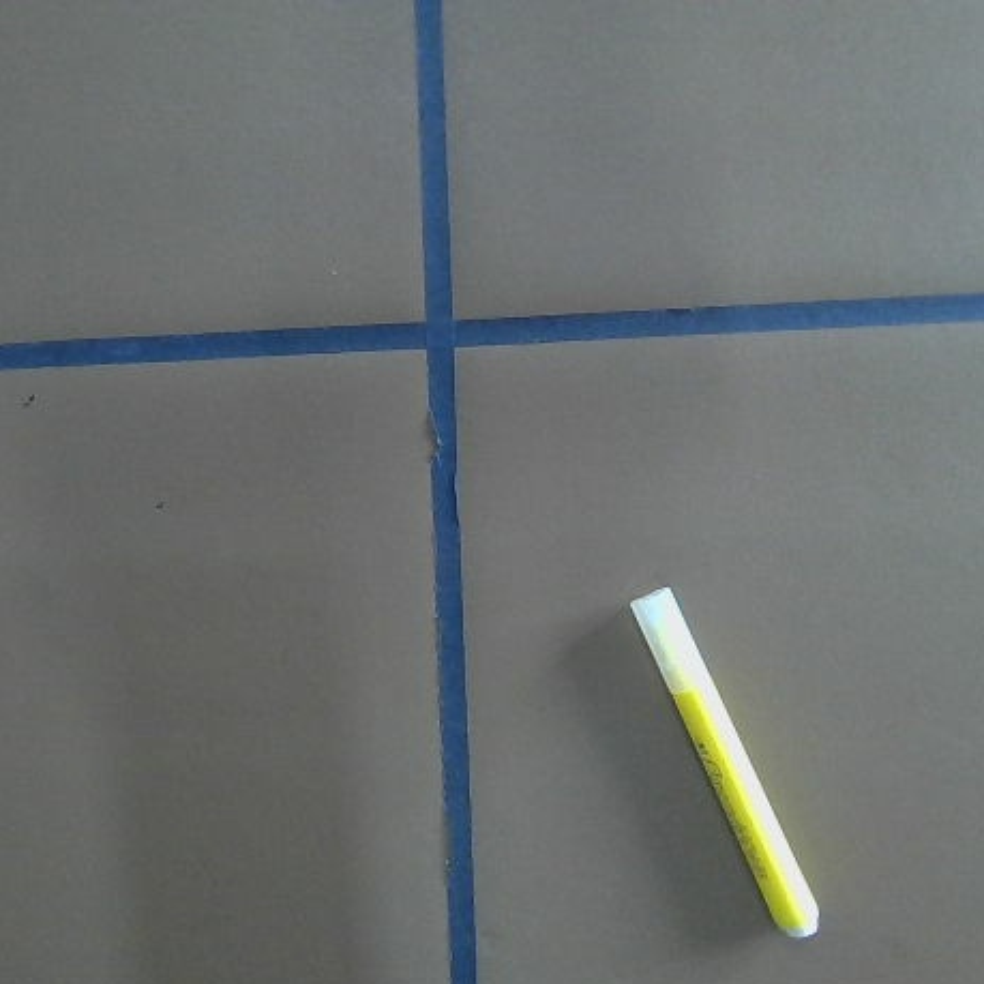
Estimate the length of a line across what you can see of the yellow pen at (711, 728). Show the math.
Real span: about 13.4 cm
Opposite edges: (650, 594), (805, 936)
Apparent span = sqrt((805 - 650)^2 + (936 - 594)^2) = 375 px
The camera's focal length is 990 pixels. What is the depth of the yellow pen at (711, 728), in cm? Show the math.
Depth = focal length * real span / apparent span = 990 * 13.4 / 375 = 35.4 cm
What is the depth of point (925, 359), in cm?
36.4
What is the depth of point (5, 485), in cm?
38.3
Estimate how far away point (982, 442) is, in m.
0.363
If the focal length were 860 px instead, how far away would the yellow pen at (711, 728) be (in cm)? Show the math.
Depth = focal length * real span / apparent span = 860 * 13.4 / 375 = 30.7 cm
